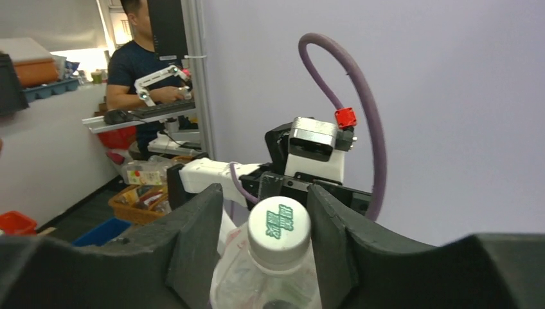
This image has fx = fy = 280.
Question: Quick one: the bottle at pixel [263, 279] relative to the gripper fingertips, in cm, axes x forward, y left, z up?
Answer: -1.0, 0.0, -4.4

